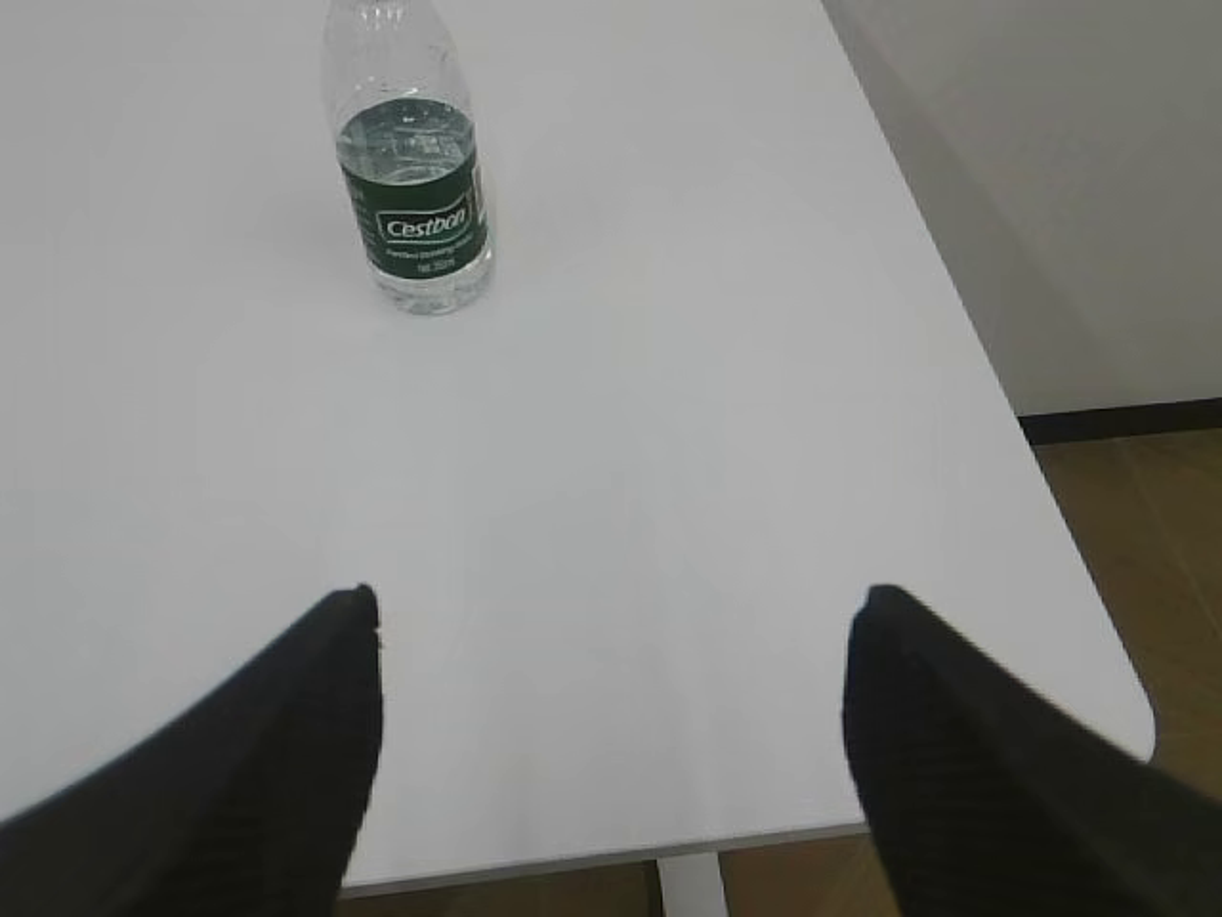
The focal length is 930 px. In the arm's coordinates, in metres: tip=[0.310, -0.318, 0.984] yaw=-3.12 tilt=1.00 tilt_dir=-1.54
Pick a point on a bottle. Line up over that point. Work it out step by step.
Bottle: at (405, 161)
Spot straight below the gripper: (601, 861)
Offset right in the picture ~ -0.076 m
Offset up in the picture ~ 0.246 m
Picture right, in the arm's axes = (cos(yaw), sin(yaw)) = (cos(-3.12), sin(-3.12)) = (-1.000, -0.022)
Picture up, in the arm's axes = (-sin(yaw), cos(yaw)) = (0.022, -1.000)
Move = offset right * picture right + offset up * picture up = -0.076 * (-1.000, -0.022) + 0.246 * (0.022, -1.000) = (0.081, -0.244) m
Target = tip + move = (0.310, -0.318) + (0.081, -0.244) = (0.391, -0.562) m
Distance to move = sqrt(0.081**2 + (-0.244)**2) = 0.257 m
Lined up to begin with (within 0.02 m)? 0.257 >= 0.02, so no
